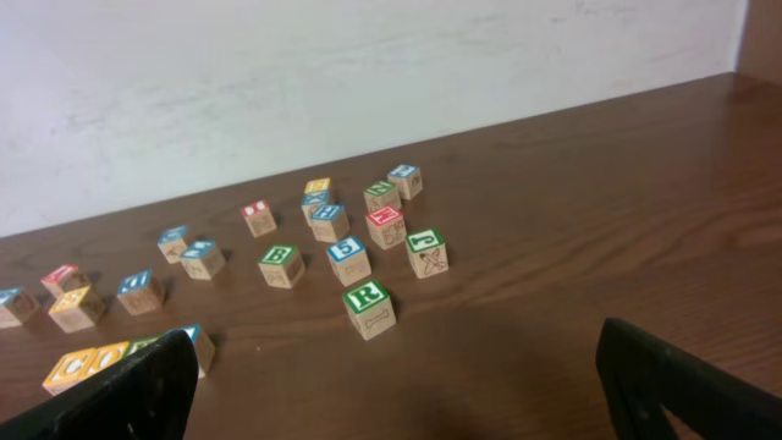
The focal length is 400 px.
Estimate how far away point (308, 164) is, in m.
0.63
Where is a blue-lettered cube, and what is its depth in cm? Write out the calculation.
Position in the image: (139, 292)
Edge pixels: (134, 275), (146, 310)
Size in the image = √((146 − 134)² + (310 − 275)²) = 37 px
Actual size ≈ 3.7 cm
Distance = focal length × actual size ÷ size in the image = 400 × 3.7 ÷ 37 = 40.0 cm
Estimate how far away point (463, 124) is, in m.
0.61
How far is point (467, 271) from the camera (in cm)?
35.6
